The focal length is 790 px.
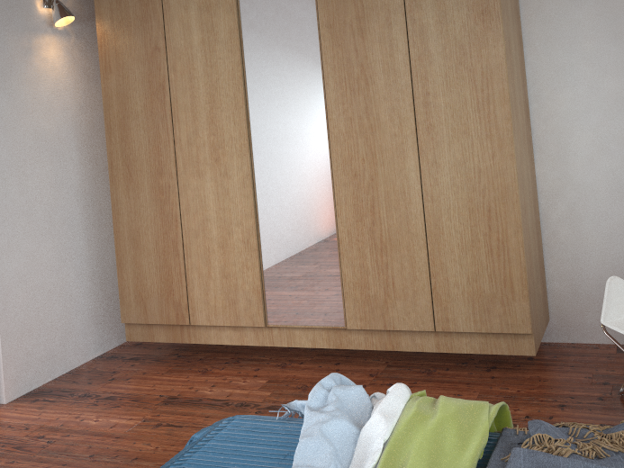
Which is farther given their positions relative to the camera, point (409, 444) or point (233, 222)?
point (233, 222)

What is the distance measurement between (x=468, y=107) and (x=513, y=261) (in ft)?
2.33

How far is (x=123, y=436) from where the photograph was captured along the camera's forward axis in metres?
3.55

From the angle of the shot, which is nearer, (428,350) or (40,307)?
(428,350)

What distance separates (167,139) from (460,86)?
5.23ft

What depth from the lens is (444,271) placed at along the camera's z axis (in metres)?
3.69

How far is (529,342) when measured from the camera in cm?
363

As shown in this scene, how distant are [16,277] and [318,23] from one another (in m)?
1.99

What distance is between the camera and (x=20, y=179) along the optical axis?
411 cm

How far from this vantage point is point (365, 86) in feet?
12.0

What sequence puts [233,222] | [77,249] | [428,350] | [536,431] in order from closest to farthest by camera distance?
[536,431] < [428,350] < [233,222] < [77,249]

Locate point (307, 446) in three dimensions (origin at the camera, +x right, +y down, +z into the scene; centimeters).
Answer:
(-1, 58, 236)

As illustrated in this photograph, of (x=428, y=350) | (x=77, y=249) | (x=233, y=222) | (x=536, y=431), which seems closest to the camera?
(x=536, y=431)

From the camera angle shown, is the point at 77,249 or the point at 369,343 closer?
the point at 369,343

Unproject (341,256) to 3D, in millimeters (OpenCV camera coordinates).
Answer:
(144, 105, 3883)

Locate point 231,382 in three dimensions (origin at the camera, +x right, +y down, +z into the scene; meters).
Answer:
(-0.39, 0.71, 4.06)

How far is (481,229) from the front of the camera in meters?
3.58

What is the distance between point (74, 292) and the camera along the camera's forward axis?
14.8 feet

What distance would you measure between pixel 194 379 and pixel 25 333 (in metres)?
0.90

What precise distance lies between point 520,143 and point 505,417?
1.48 m

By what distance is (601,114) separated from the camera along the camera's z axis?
3.84 meters

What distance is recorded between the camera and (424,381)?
150 inches

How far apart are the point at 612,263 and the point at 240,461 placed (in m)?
2.32
